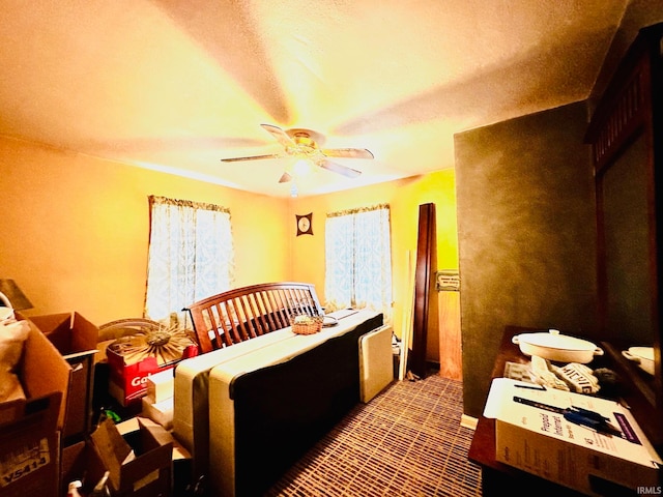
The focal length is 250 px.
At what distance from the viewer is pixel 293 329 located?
214 cm

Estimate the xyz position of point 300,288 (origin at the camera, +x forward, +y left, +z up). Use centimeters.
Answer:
(294, 36, -46)

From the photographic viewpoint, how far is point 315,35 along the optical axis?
119cm

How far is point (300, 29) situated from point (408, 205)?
273 centimetres

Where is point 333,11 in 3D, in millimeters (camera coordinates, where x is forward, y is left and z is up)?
(1073, -7, 1005)

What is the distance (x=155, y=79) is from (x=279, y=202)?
320cm

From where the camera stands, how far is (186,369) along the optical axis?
1.48 meters

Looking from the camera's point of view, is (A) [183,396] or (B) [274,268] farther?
(B) [274,268]

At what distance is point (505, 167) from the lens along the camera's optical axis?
1.94m

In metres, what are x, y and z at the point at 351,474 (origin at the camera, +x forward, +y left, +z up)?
(1.64, -0.13, -1.47)

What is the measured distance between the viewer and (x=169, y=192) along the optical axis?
3186 mm

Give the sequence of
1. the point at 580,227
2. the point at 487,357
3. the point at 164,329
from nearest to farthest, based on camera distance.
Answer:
the point at 580,227 → the point at 487,357 → the point at 164,329

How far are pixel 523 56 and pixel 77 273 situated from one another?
3.96m

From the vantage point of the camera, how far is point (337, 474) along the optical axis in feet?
5.37

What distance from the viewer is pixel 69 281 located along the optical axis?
2479 millimetres

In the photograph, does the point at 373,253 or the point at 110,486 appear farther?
the point at 373,253

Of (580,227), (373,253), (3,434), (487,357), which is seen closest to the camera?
(3,434)

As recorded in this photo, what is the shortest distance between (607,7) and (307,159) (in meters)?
1.82

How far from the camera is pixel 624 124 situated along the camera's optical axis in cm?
98

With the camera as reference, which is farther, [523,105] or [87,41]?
[523,105]

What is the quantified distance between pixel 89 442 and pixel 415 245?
3436 millimetres

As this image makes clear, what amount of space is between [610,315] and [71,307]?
4.15 meters

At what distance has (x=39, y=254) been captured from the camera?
7.62ft
